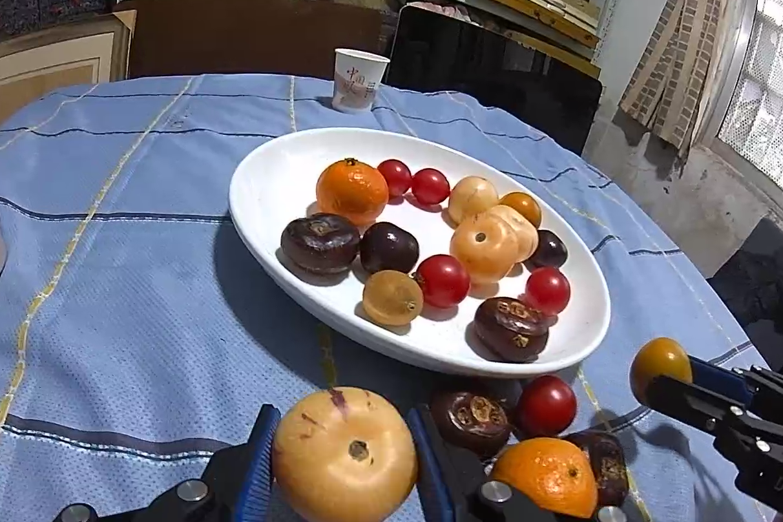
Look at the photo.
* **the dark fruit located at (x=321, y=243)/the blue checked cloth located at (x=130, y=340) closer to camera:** The blue checked cloth.
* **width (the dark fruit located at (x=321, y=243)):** 4.1 cm.
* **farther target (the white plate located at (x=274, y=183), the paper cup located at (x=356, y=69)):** The paper cup.
